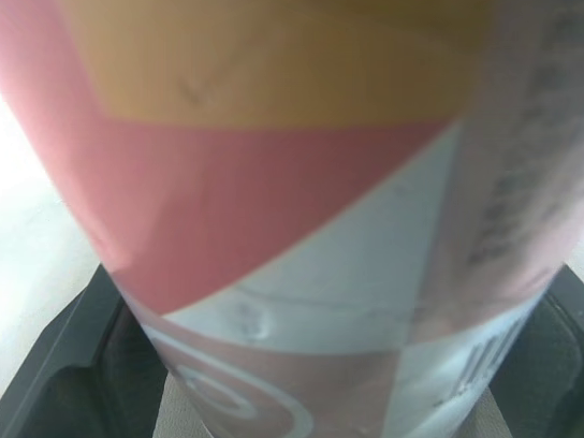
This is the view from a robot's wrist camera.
Input: Quick one: the spot at pixel [402, 92] nearer the lens than the spot at pixel [20, 262]?
Output: yes
Input: Quick one: the spot at pixel [266, 135] nearer the lens than the spot at pixel [42, 214]?
Output: yes
Input: How far does the camera sit from the spot at pixel [549, 317] (centimetres)? Reply in plain English.
Output: The spot at pixel [549, 317] appears at a camera distance of 6 cm.
Input: Depth of the spot at pixel [506, 126] from the viewer (centimetres)? Reply in plain English.
Output: Looking through the camera, the spot at pixel [506, 126] is about 4 cm away.
Input: Where along the depth axis is the spot at pixel [467, 179], counting from the camera (centimetres)? Reply in plain English.
Output: The camera sees the spot at pixel [467, 179] at a depth of 5 cm.
